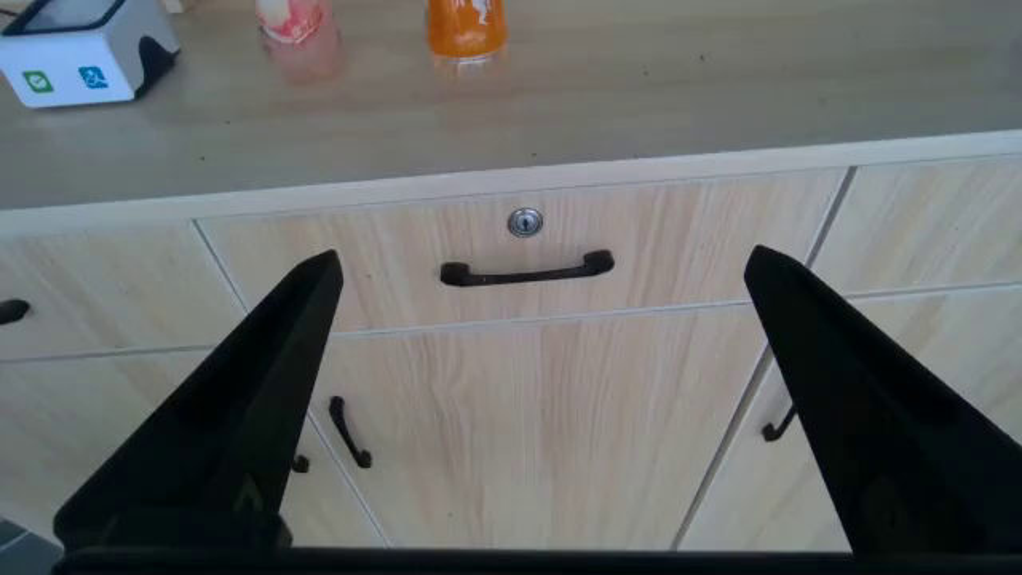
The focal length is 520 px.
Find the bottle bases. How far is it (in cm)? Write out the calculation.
Position in the image: (467, 26)
Endpoints: (427, 31), (507, 31)
Span in pixels = 507 − 427 = 80 px
True span ≈ 6.5 cm
Distance = focal length × true span ÷ span in pixels = 520 × 6.5 ÷ 80 = 42.2 cm
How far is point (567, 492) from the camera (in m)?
0.684
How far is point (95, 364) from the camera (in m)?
0.445
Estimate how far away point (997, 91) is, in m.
0.366
